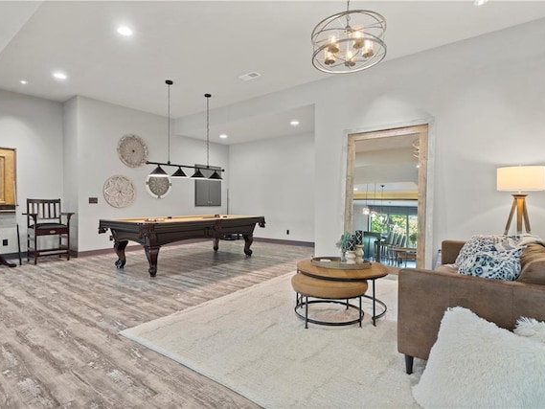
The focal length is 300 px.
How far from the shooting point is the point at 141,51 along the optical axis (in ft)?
13.7

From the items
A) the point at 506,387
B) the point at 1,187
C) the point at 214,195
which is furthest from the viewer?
the point at 214,195

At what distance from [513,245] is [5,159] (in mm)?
7452

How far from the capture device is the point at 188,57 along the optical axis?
4.41m

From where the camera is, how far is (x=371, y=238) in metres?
4.75

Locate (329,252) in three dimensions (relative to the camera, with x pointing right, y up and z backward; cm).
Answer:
(93, -79, -507)

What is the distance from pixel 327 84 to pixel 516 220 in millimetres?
3319

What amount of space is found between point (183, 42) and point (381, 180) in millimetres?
3415

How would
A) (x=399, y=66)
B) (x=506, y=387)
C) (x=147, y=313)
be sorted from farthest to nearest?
(x=399, y=66) → (x=147, y=313) → (x=506, y=387)

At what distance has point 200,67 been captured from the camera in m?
4.74

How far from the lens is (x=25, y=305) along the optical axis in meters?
3.16

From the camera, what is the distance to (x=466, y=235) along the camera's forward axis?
389cm

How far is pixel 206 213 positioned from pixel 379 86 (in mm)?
5574

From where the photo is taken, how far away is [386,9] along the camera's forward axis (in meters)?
3.37

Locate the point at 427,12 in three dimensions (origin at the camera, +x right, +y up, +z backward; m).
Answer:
(1.72, 2.13, -3.44)

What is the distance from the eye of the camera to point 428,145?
4217mm

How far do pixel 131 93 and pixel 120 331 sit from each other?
476cm

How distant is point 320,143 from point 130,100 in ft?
13.0

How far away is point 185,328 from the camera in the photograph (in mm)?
2626

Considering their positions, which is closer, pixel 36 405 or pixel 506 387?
pixel 506 387

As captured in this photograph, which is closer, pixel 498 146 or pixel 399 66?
pixel 498 146

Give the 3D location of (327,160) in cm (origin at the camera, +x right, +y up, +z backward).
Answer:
(91, 74, -513)

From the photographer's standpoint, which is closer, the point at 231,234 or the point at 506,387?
the point at 506,387
